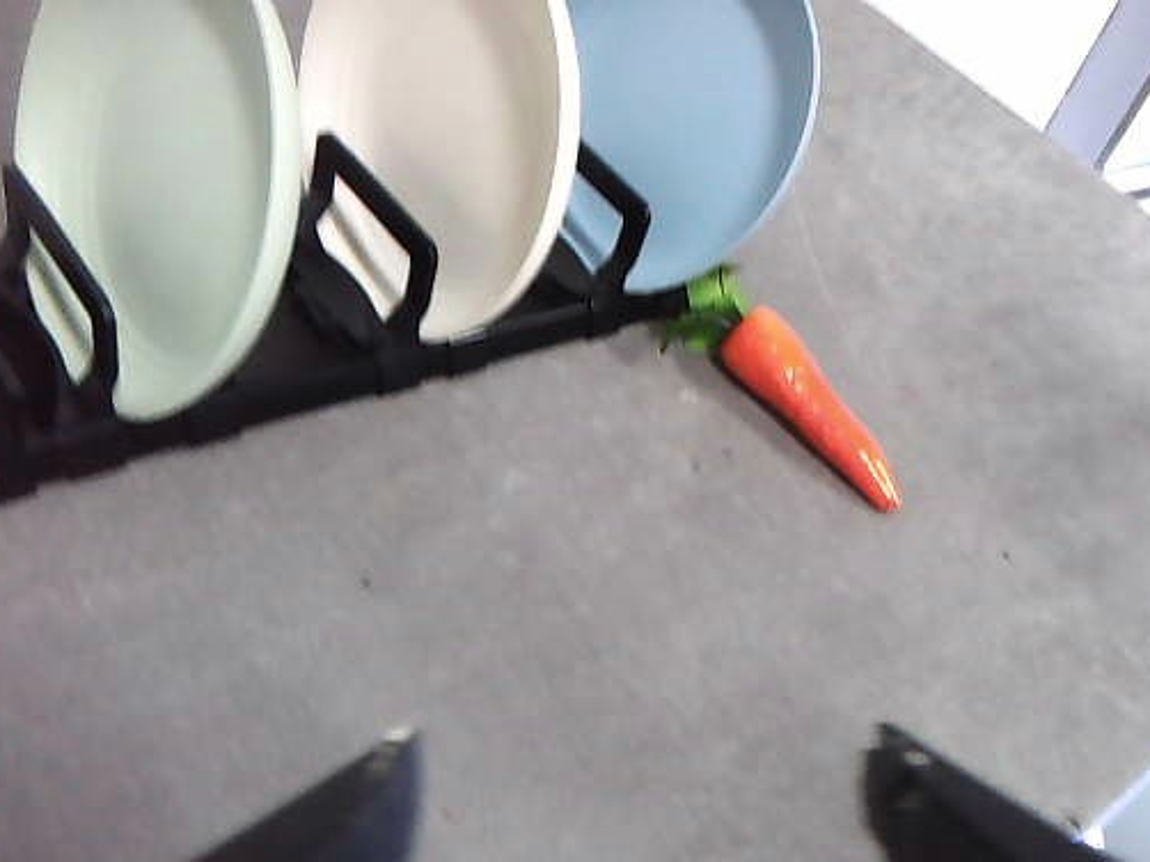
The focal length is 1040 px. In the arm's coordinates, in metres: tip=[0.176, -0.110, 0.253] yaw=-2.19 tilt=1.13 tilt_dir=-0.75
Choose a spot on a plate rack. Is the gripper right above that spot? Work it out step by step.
Plate rack: at (42, 425)
Spot straight below the gripper: below the image
Offset right in the image ≈ -0.195 m
Offset up in the image ≈ 0.271 m
Image right, in the arm's axes = (cos(yaw), sin(yaw)) = (cos(-2.19), sin(-2.19)) = (-0.580, -0.814)
Image up, in the arm's axes = (-sin(yaw), cos(yaw)) = (0.814, -0.580)
Move = offset right × image right + offset up × image up = -0.195 × (-0.580, -0.814) + 0.271 × (0.814, -0.580) = (0.334, 0.002) m
Goal = tip + move = (0.176, -0.110) + (0.334, 0.002) = (0.510, -0.108) m
Distance to move = √(0.334² + 0.002²) = 0.334 m
Lined up (within 0.02 m)? 0.334 ≥ 0.02, so no
